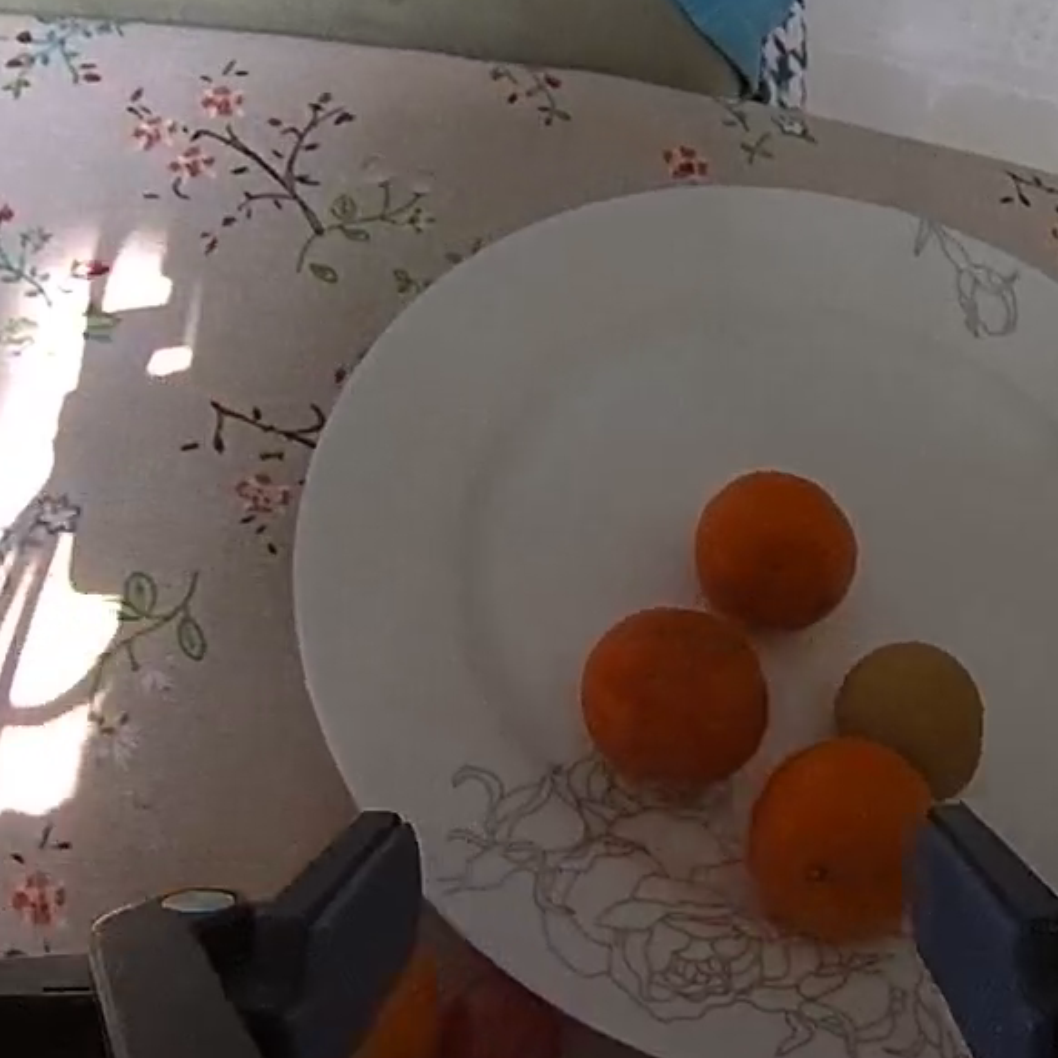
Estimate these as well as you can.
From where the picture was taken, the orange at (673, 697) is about 22.3cm away.
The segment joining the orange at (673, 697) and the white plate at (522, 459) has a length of 7.0cm.
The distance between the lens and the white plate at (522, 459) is 27.1cm.
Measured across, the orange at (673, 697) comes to 3.1cm.
